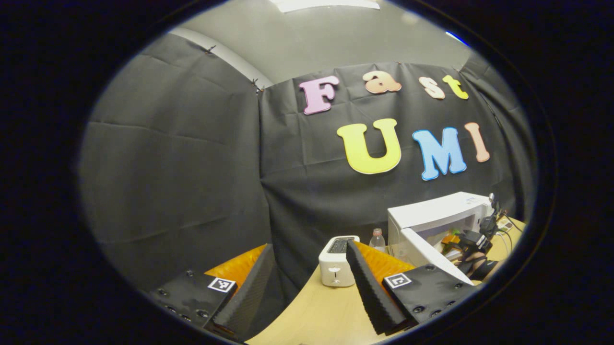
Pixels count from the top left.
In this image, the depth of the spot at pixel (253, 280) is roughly 8cm.
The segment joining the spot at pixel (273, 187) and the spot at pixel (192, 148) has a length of 52cm.
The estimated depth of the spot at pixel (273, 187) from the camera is 89cm.
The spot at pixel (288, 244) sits 85cm from the camera.
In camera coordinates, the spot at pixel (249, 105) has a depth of 94cm.
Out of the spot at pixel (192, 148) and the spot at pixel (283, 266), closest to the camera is the spot at pixel (192, 148).
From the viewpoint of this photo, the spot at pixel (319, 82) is 94cm away.
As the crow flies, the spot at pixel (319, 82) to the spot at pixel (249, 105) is 54cm.
